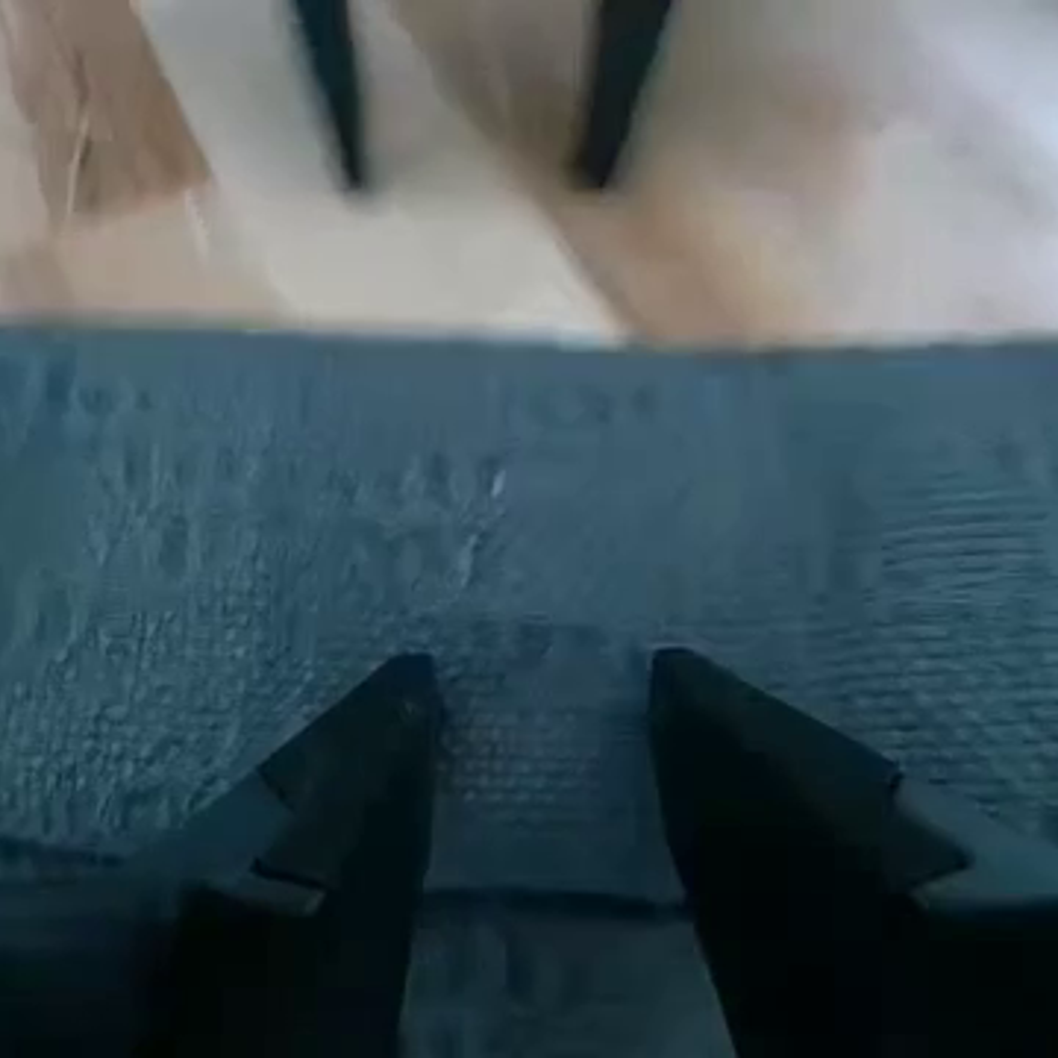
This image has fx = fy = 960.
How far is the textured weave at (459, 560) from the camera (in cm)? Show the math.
Physical size ≈ 6.9 cm
Opposite edges: (456, 887), (462, 346)
Size in pixels = √((462 - 456)² + (887 - 346)²) = 541 px
Distance from the camera = focal length · physical size / size in pixels = 960 · 6.9 / 541 = 12.2 cm
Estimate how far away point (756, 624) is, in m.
0.111
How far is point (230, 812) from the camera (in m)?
0.067
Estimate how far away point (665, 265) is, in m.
0.145
